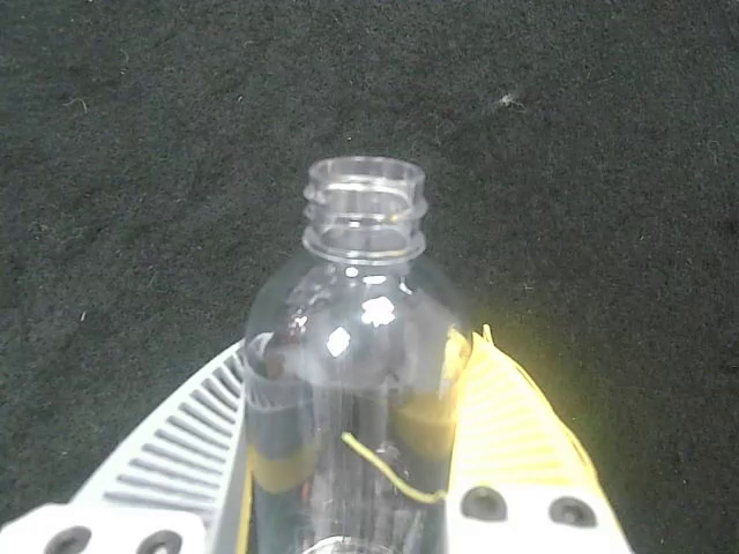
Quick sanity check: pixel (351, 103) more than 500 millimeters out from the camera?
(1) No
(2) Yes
1
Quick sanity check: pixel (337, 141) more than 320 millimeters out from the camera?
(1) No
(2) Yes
1
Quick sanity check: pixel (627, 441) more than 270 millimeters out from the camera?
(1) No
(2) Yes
1
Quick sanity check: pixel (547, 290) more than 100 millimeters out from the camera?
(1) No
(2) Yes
2
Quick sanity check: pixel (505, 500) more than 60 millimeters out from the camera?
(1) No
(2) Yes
2
